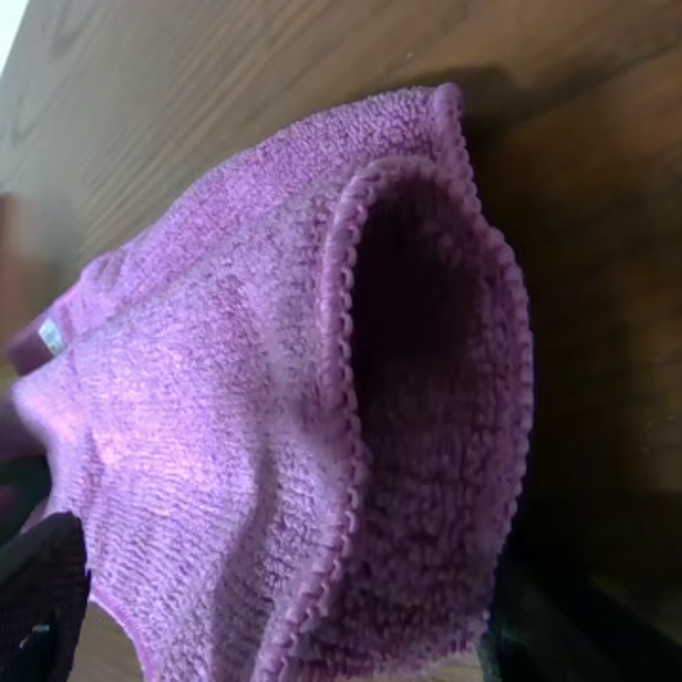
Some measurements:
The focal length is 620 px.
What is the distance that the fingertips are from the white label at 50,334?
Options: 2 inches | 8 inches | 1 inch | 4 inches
8 inches
